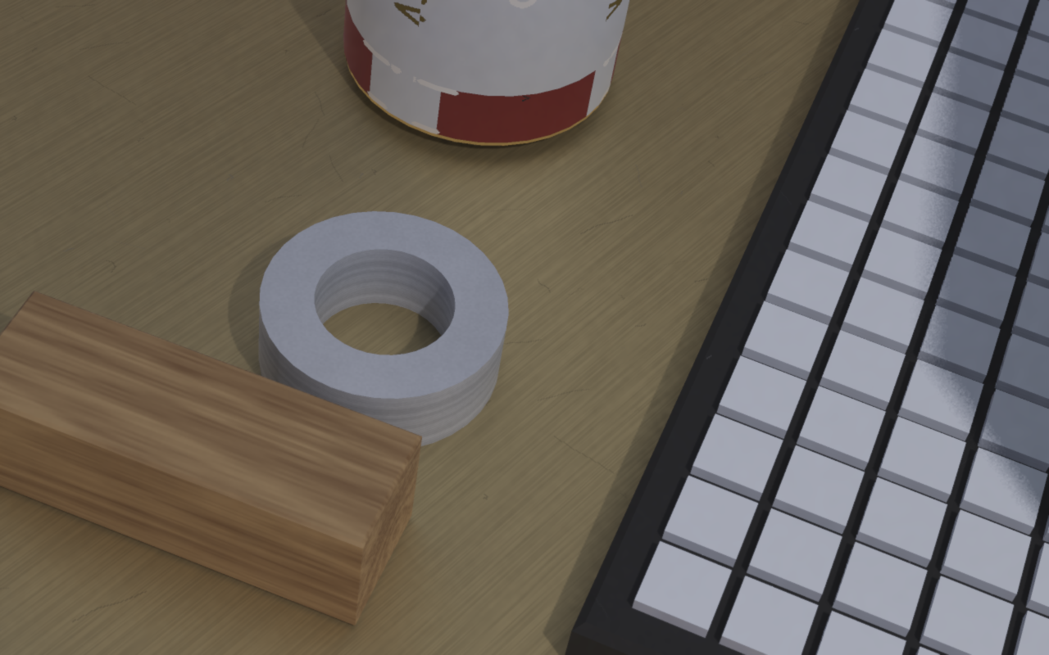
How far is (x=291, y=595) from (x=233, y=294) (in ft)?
0.28

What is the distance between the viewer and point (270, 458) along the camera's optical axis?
36.1cm

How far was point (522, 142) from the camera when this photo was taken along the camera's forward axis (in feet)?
1.54

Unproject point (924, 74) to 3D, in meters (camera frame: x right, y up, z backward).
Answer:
(0.109, 0.069, -0.487)

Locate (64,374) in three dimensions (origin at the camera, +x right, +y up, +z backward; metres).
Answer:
(-0.094, -0.010, -0.368)

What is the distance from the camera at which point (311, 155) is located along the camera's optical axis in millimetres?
462

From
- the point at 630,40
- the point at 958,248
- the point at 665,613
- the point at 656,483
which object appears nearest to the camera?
the point at 665,613

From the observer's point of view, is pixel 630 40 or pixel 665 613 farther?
pixel 630 40

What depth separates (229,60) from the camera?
48.1 centimetres

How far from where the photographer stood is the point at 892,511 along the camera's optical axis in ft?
1.27

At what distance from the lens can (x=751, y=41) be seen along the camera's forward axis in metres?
0.51

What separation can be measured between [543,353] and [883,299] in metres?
0.08

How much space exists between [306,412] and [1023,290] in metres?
0.18

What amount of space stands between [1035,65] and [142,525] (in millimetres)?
276

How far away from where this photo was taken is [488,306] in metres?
0.41

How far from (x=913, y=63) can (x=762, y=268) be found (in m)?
0.09

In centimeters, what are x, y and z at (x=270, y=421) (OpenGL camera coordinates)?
(-5.2, -1.9, -36.7)

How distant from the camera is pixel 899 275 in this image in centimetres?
43.6

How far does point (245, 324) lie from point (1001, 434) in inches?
6.93

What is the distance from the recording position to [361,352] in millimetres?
397

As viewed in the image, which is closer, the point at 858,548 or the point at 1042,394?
the point at 858,548

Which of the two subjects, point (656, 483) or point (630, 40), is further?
point (630, 40)

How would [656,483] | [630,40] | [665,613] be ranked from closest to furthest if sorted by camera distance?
1. [665,613]
2. [656,483]
3. [630,40]
